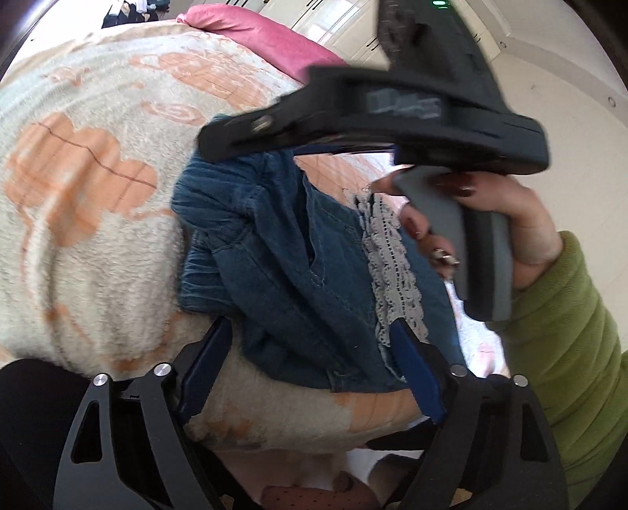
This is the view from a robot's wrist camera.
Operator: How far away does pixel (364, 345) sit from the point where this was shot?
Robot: around 0.144m
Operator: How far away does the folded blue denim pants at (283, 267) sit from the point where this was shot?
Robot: around 0.096m
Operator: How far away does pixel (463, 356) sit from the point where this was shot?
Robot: around 0.256m
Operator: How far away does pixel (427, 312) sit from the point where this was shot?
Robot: around 0.247m
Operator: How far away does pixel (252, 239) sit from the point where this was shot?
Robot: around 0.095m
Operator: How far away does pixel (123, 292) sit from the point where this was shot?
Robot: around 0.085m
